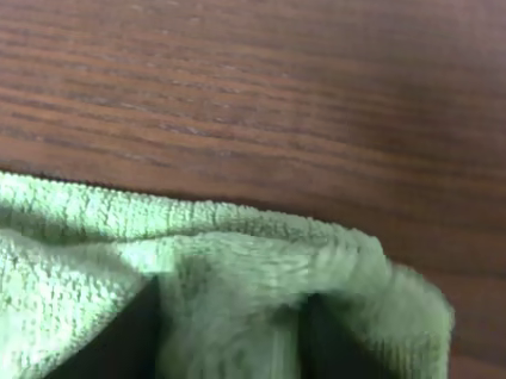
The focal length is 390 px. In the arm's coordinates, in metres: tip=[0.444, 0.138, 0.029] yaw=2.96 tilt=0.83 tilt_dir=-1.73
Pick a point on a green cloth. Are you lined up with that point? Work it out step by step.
Green cloth: pixel (1, 259)
Going straight down, the gripper lands at: (228, 307)
Offset right in the image ~ -0.074 m
Offset up in the image ~ 0.014 m
Image right, in the arm's axes = (cos(yaw), sin(yaw)) = (cos(2.96), sin(2.96)) = (-0.984, 0.181)
Image up, in the arm's axes = (-sin(yaw), cos(yaw)) = (-0.181, -0.984)
Move = offset right * image right + offset up * image up = -0.074 * (-0.984, 0.181) + 0.014 * (-0.181, -0.984) = (0.070, -0.027) m
Target = tip + move = (0.444, 0.138) + (0.070, -0.027) = (0.514, 0.111) m
Distance to move = sqrt(0.070**2 + (-0.027)**2) = 0.075 m
Lined up (within 0.02 m)? 0.075 >= 0.02, so no
